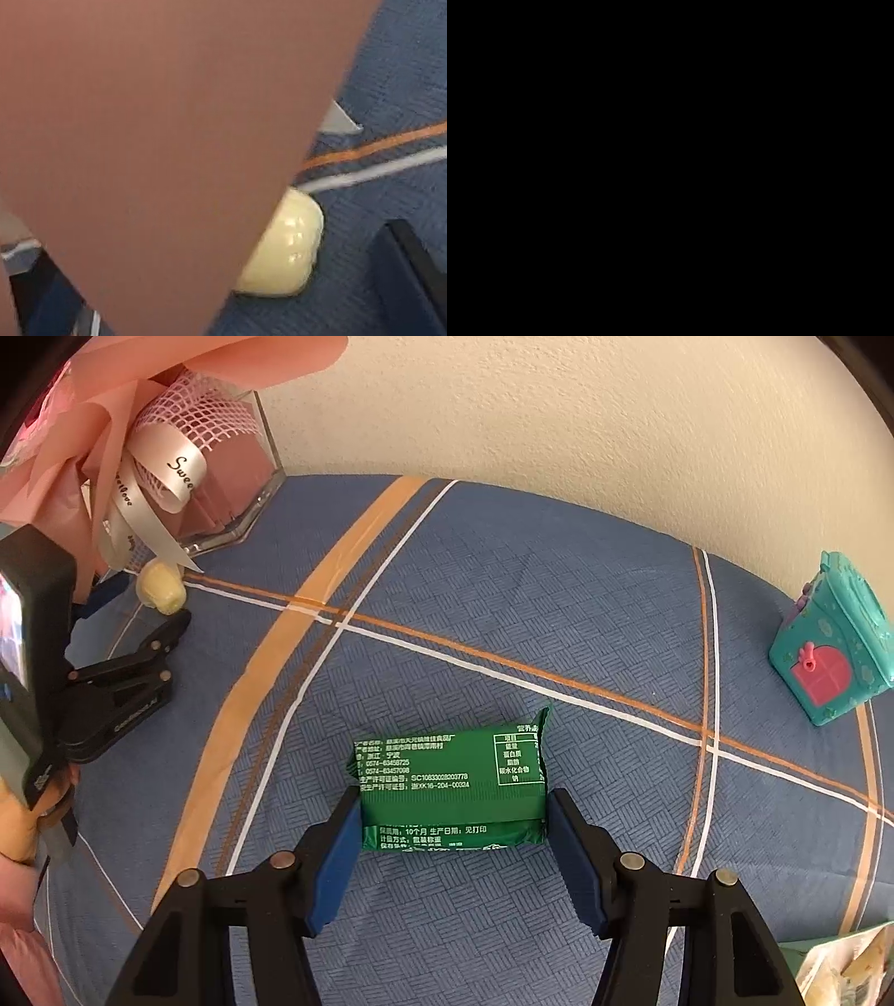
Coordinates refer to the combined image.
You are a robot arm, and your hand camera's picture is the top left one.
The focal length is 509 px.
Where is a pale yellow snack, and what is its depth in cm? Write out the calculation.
Location: (282, 248)
Edge pixels: (263, 297), (315, 202)
Span in the image = √((315 - 263)² + (297 - 202)²) = 108 px
True span ≈ 3.0 cm
Distance from the camera = focal length × true span / span in the image = 509 × 3.0 / 108 = 14.1 cm
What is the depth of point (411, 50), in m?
0.166
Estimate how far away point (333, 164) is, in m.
0.156
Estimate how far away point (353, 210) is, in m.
0.143
